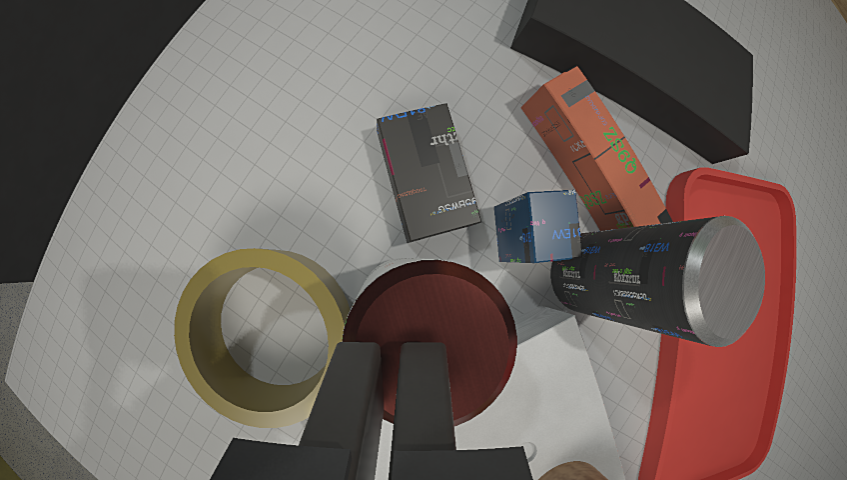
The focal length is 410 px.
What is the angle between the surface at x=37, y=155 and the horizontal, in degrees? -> 90 deg.
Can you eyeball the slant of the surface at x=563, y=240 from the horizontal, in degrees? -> 0 deg.
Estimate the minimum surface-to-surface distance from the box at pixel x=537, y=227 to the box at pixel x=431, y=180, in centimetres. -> 1.5 cm.
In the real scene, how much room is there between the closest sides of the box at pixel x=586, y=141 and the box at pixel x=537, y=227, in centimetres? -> 3.2 cm.
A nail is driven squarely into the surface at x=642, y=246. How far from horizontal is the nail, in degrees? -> 0 deg.
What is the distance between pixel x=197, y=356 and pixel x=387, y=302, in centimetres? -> 14.3 cm.
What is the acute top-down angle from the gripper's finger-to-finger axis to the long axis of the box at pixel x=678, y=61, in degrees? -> 22 deg.
